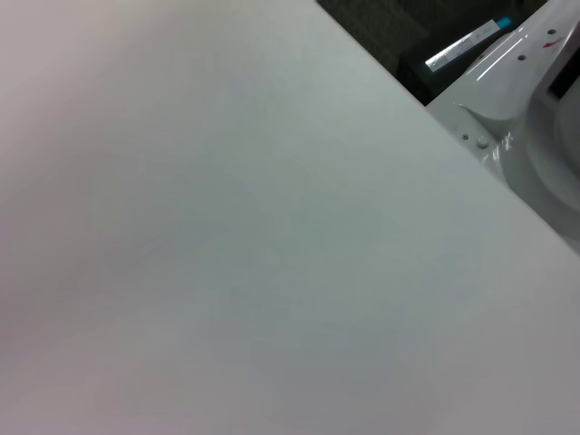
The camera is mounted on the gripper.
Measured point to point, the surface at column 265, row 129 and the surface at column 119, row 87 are 0.068 meters apart.
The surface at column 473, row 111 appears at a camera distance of 0.738 meters.
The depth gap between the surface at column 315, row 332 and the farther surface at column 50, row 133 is 0.032 meters.
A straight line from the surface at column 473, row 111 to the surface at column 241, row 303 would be 0.615 meters long.
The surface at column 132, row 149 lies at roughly 0.234 meters from the camera.
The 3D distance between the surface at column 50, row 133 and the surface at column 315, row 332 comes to 0.141 meters.
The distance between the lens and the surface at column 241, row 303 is 0.213 meters.
